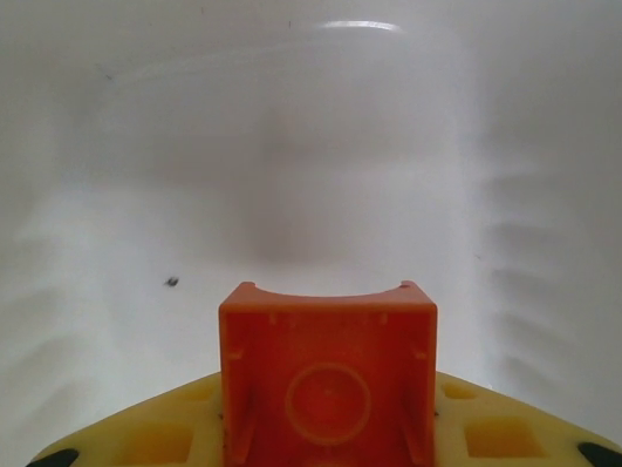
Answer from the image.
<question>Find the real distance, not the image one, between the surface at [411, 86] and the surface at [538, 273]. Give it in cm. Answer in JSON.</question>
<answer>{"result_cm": 6.8}</answer>
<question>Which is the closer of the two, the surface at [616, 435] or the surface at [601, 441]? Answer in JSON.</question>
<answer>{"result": "surface at [601, 441]"}</answer>
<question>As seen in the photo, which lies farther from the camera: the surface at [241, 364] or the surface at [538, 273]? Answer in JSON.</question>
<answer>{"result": "surface at [538, 273]"}</answer>
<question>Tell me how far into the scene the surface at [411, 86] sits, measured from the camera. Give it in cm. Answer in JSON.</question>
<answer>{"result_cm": 14.0}</answer>
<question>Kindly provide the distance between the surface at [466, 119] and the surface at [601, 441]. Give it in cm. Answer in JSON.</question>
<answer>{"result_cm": 10.0}</answer>
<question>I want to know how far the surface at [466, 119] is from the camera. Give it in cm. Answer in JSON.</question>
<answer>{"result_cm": 13.9}</answer>
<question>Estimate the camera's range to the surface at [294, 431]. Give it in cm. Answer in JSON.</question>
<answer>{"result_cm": 6.5}</answer>
